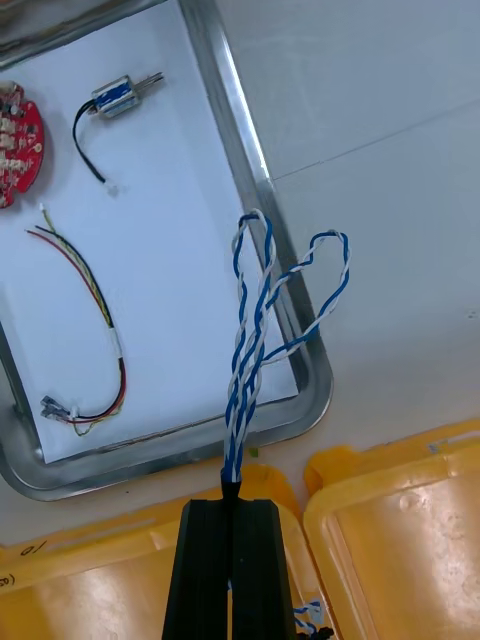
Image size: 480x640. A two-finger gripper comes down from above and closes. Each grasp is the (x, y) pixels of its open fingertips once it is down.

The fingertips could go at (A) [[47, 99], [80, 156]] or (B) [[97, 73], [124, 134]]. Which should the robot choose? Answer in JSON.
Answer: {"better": "B", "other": "slips"}

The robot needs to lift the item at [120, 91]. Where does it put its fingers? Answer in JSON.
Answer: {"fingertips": [[91, 82], [114, 133]]}

